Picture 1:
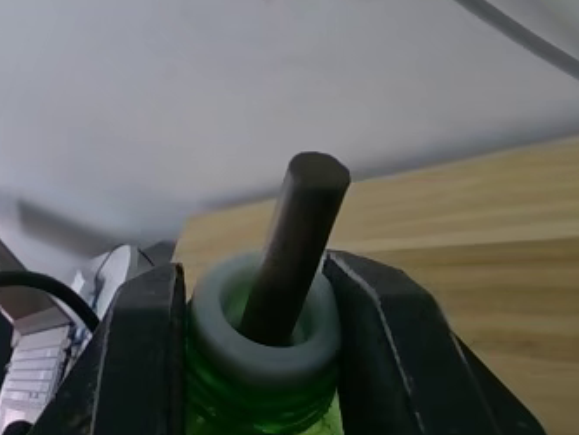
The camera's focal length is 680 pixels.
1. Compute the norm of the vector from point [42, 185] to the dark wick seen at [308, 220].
28.5 inches
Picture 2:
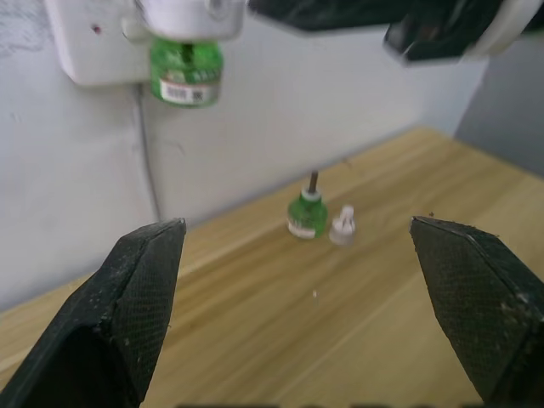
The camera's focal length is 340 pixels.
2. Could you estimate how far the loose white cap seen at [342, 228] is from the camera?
14.5 inches
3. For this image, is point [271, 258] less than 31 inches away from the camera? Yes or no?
Yes
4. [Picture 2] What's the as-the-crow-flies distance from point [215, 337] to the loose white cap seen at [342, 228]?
6.9 inches
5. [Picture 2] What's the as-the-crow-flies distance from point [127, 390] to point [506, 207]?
19.9 inches
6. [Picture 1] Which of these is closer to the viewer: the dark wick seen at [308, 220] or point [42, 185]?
The dark wick seen at [308, 220]
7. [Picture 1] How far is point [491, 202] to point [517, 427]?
12.9 inches
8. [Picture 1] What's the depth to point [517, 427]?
2.7 inches
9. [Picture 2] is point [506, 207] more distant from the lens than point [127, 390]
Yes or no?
Yes
